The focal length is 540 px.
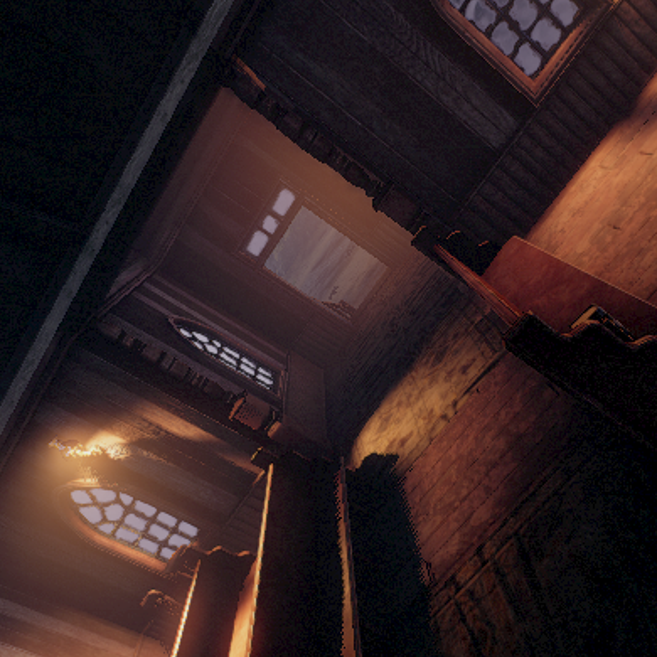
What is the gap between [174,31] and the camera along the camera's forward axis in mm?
5861

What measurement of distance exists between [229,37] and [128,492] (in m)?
5.73

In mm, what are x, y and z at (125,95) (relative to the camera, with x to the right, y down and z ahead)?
(-2059, -2361, 5939)

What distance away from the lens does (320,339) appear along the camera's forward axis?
11.1 metres

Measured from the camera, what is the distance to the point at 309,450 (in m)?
7.44

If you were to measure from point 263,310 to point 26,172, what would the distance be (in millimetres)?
5566

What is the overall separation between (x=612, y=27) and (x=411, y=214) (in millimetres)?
2797

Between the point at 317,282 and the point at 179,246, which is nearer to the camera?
the point at 179,246

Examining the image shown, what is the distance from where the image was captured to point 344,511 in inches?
207

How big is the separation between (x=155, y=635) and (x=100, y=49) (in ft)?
26.6

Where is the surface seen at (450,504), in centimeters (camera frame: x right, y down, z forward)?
(110, 159, 466)

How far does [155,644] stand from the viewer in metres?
8.36

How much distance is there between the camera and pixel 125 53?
5.70 metres

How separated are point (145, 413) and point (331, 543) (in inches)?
131

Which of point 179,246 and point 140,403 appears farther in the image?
point 179,246

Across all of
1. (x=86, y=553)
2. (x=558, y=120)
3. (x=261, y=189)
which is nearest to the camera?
(x=558, y=120)

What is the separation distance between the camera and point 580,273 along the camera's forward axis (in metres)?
4.01

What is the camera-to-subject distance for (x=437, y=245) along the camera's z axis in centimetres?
546

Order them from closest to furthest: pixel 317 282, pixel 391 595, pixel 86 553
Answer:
1. pixel 391 595
2. pixel 86 553
3. pixel 317 282

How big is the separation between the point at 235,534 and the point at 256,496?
768mm

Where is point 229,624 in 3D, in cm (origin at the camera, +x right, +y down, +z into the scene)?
(-114, 346, 609)

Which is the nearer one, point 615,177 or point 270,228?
point 615,177

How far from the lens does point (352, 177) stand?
636cm
